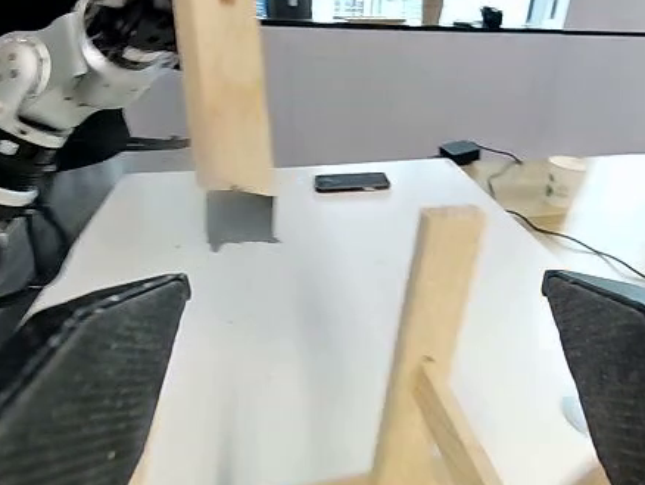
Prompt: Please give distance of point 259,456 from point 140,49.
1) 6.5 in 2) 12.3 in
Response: 2)

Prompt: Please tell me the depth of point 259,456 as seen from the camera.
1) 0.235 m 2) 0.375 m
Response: 2)

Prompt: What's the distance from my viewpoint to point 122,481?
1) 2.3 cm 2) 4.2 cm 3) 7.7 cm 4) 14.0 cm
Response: 3)

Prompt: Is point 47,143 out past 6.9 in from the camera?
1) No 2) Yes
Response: 2)

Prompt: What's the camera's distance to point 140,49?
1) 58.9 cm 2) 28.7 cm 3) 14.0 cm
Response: 2)

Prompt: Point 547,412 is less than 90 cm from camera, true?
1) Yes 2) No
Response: 1)

